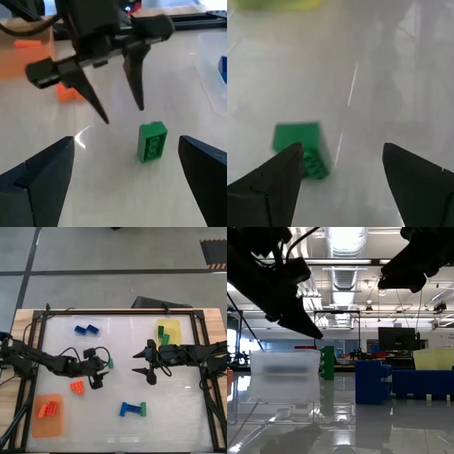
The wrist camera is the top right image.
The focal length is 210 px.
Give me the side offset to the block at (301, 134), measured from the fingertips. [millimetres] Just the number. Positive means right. -26
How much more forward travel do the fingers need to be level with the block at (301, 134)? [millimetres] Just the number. 26
